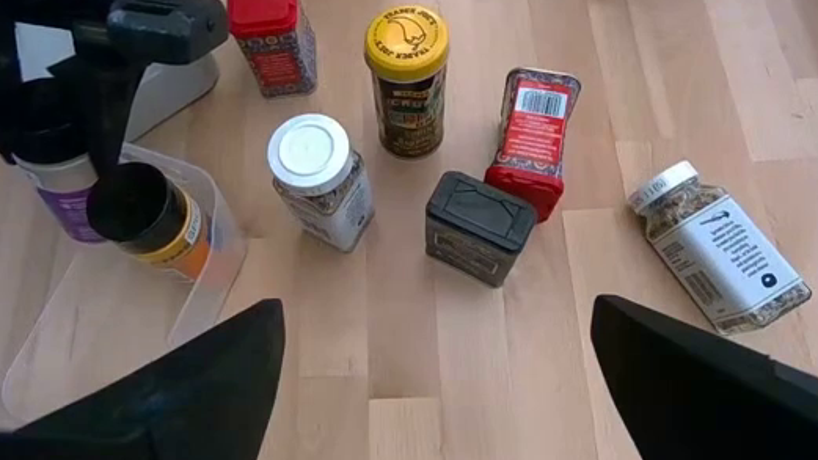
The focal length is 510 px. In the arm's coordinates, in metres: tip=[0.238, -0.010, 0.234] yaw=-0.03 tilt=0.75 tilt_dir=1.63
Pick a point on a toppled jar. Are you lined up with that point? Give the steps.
Toppled jar: at (713, 247)
Spot straight below the gripper: (433, 402)
Error right in the image ≈ 0.172 m
Error up in the image ≈ 0.084 m
Image right, in the arm's axes = (cos(yaw), sin(yaw)) = (cos(-0.03), sin(-0.03)) = (1.000, -0.030)
Image up, in the arm's axes = (-sin(yaw), cos(yaw)) = (0.030, 1.000)
Move = error right × image right + error up × image up = 0.172 × (1.000, -0.030) + 0.084 × (0.030, 1.000) = (0.175, 0.079) m
Goal = tip + move = (0.238, -0.010) + (0.175, 0.079) = (0.413, 0.069) m
Length of the move = √(0.175² + 0.079²) = 0.192 m
Lined up (within 0.02 m)? 0.192 ≥ 0.02, so no
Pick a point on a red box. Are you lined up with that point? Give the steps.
Red box: at (534, 138)
Spot straight below the gripper: (433, 402)
Error right in the image ≈ 0.067 m
Error up in the image ≈ 0.147 m
Image right, in the arm's axes = (cos(yaw), sin(yaw)) = (cos(-0.03), sin(-0.03)) = (1.000, -0.030)
Image up, in the arm's axes = (-sin(yaw), cos(yaw)) = (0.030, 1.000)
Move = error right × image right + error up × image up = 0.067 × (1.000, -0.030) + 0.147 × (0.030, 1.000) = (0.071, 0.145) m
Goal = tip + move = (0.238, -0.010) + (0.071, 0.145) = (0.309, 0.135) m
Length of the move = √(0.071² + 0.145²) = 0.161 m
Lined up (within 0.02 m)? 0.161 ≥ 0.02, so no
